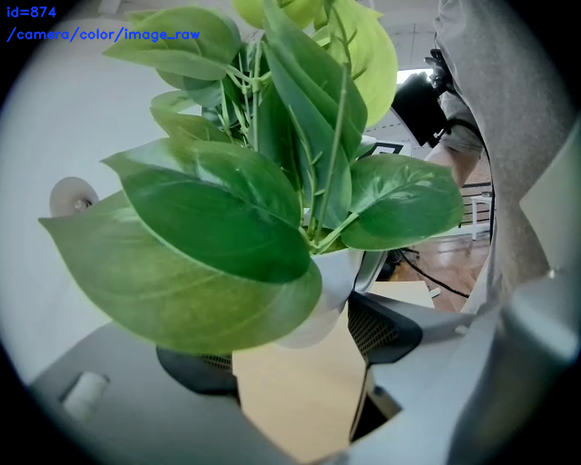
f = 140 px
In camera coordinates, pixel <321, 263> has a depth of 69 mm.
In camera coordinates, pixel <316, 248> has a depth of 72 mm.
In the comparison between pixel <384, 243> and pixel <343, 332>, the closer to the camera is pixel <384, 243>.
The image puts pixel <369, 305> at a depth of 62 mm.
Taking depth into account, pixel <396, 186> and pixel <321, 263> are 59 mm apart.
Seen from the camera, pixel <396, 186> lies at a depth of 62 mm.
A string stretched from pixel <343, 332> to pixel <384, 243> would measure 310 mm.
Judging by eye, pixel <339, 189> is 68 mm from the camera.
